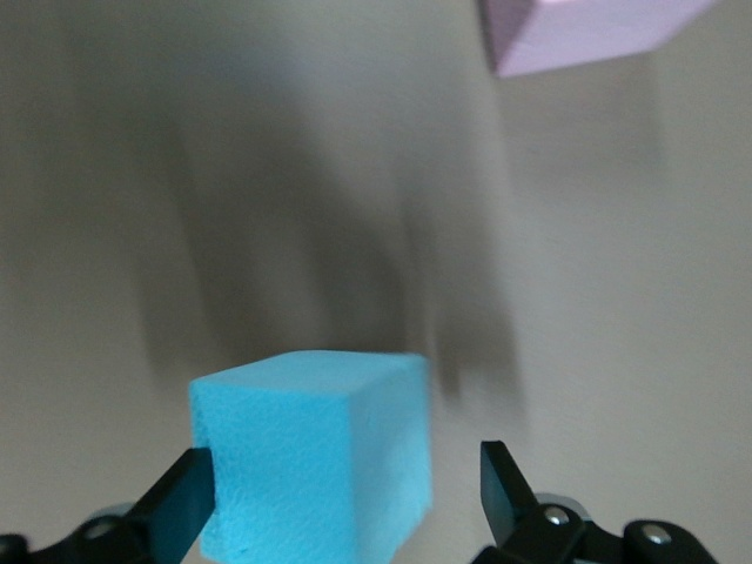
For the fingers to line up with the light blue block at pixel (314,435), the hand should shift 8 millimeters to the left.
